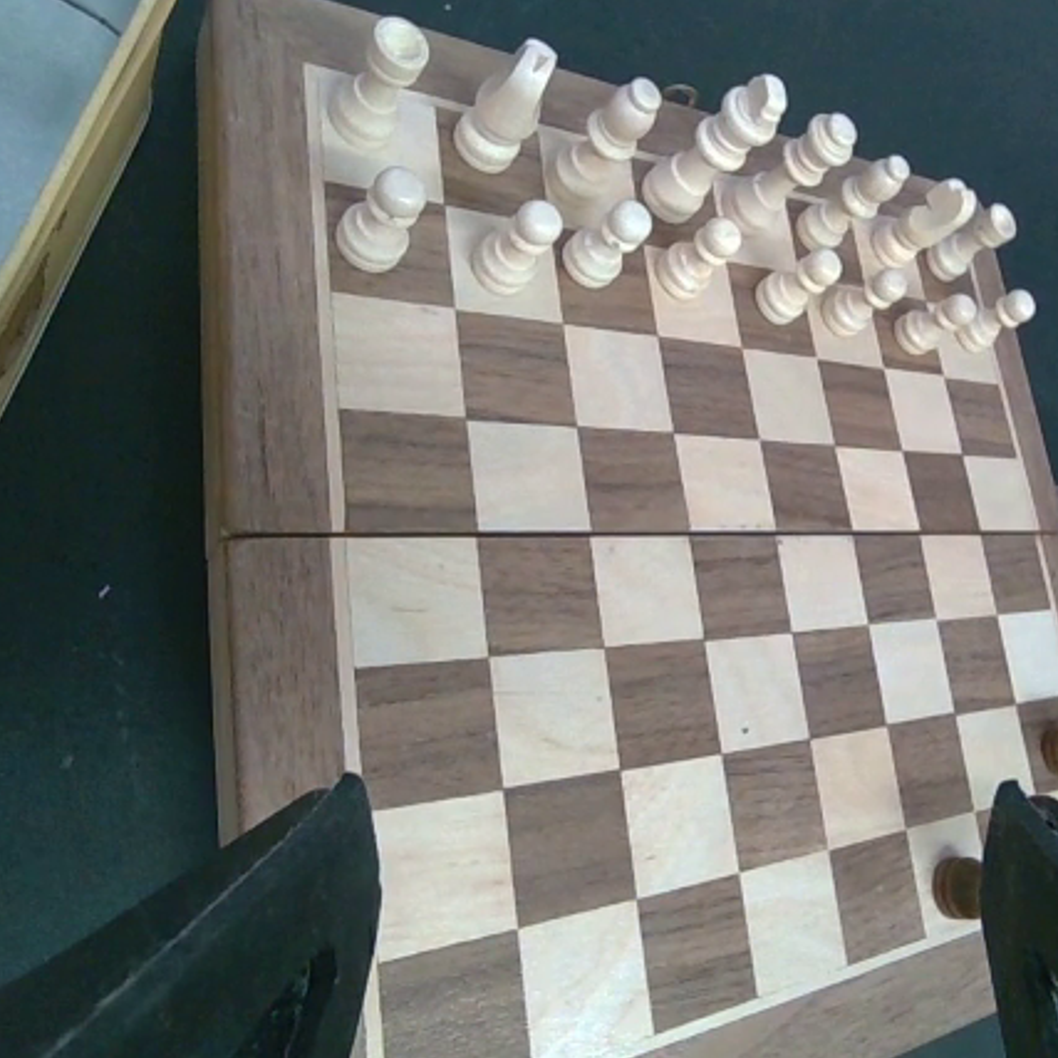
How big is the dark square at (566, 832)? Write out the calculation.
Real size ≈ 2.9 cm
Edges: (559, 781), (578, 911)
Size in pixels = √((578 − 559)² + (911 − 781)²) = 131 px
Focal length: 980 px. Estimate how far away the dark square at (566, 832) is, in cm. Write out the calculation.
Distance from the camera = focal length × real size ÷ size in pixels = 980 × 2.9 ÷ 131 = 21.7 cm
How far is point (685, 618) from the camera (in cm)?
25.6
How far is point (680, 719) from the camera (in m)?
0.25
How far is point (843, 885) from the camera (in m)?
0.26
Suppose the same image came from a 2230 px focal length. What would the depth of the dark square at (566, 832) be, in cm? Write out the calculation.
Distance from the camera = focal length × real size ÷ size in pixels = 2230 × 2.9 ÷ 131 = 49.4 cm
